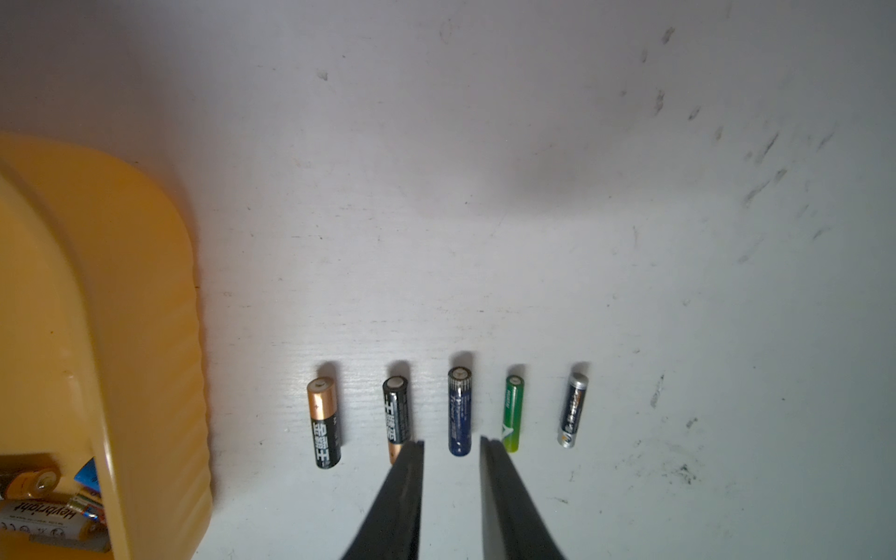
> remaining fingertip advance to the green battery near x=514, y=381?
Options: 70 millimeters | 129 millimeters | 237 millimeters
70 millimeters
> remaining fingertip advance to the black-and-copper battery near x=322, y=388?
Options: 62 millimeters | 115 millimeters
62 millimeters
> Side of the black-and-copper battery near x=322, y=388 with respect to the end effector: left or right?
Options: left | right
left
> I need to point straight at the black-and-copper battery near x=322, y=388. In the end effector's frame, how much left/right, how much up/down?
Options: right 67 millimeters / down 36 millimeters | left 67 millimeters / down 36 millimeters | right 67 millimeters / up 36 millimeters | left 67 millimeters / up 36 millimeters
left 67 millimeters / down 36 millimeters
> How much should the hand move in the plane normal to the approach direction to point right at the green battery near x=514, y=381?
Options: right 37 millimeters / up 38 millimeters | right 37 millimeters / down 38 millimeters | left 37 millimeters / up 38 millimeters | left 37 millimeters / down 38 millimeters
right 37 millimeters / down 38 millimeters
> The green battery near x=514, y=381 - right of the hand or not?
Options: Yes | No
Yes
